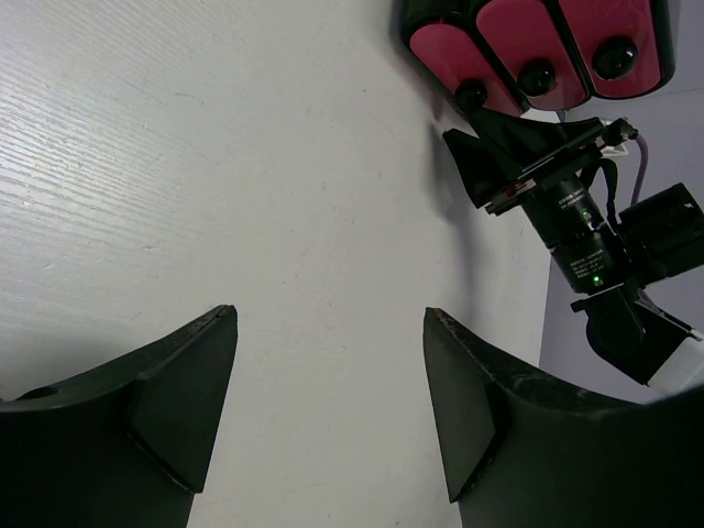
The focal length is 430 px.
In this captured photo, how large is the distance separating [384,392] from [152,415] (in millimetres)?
313

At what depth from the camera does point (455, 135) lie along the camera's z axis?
43.3cm

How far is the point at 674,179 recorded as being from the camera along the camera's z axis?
70.5cm

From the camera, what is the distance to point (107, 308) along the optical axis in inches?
7.97

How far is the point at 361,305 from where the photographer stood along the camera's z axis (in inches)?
13.74

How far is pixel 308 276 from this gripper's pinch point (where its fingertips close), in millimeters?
155

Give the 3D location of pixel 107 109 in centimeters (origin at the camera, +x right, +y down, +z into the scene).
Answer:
(-11.0, -7.4, 19.9)

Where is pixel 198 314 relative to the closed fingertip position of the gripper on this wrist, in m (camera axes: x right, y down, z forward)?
(-0.075, 0.009, 0.090)

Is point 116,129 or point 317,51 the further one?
point 317,51

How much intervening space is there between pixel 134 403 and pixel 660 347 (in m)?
0.446

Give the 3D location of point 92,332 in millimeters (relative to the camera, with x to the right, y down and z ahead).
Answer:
(-116, 30, 198)

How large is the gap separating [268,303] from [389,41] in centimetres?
24.7

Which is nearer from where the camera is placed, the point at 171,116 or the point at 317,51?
the point at 171,116

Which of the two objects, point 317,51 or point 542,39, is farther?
point 542,39

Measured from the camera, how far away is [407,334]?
0.404 m

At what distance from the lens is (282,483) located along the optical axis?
0.292 meters

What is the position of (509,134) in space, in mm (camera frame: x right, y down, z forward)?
(151, -122, 391)

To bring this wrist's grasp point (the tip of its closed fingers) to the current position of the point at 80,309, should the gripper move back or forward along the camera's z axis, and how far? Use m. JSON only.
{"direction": "forward", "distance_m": 0.045}

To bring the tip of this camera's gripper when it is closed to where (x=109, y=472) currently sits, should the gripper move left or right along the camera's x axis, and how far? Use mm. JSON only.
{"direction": "left", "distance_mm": 33}

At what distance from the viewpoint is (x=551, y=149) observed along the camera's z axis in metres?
0.390

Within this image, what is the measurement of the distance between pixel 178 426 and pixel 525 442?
74mm

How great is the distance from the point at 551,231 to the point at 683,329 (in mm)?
138

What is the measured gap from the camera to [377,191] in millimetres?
360

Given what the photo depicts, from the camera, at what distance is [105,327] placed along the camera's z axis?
20.2 cm

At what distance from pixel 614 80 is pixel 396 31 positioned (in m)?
0.190

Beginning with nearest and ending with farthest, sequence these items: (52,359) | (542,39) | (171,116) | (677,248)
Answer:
(52,359) < (171,116) < (542,39) < (677,248)

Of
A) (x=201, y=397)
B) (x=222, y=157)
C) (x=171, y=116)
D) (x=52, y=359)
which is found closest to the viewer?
(x=201, y=397)
